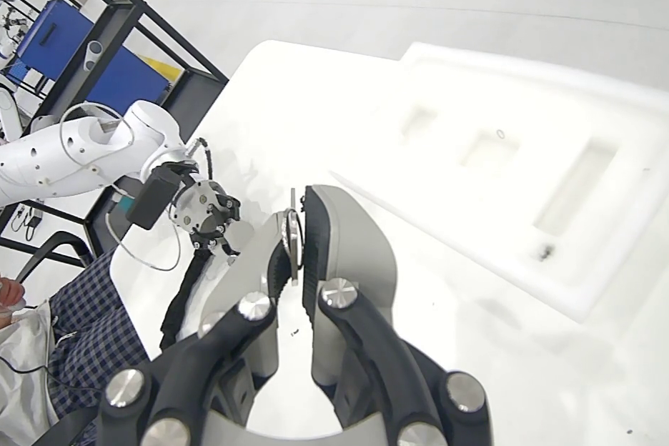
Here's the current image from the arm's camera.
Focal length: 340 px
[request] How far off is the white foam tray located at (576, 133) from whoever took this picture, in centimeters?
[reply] The depth is 30.3 centimeters.
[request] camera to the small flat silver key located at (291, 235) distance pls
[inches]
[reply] It's 4.4 inches away.
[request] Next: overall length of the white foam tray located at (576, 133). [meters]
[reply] 0.303 meters or so.
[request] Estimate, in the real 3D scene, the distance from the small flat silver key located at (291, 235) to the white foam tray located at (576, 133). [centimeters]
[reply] It comes to 33.2 centimeters.
